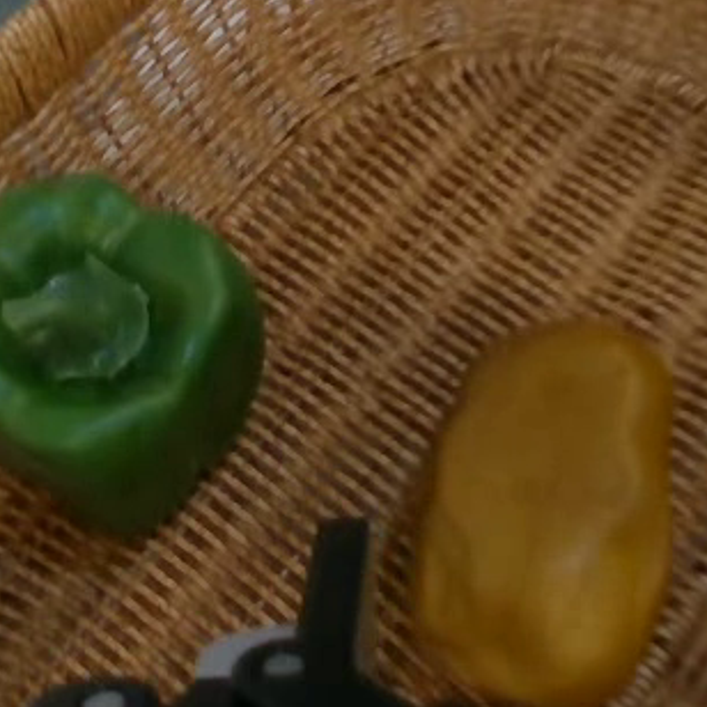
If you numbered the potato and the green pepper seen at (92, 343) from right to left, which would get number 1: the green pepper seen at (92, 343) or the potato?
the potato

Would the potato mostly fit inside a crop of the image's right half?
yes

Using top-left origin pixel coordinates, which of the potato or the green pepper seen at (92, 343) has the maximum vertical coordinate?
the potato

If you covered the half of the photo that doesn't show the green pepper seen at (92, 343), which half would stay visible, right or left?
left

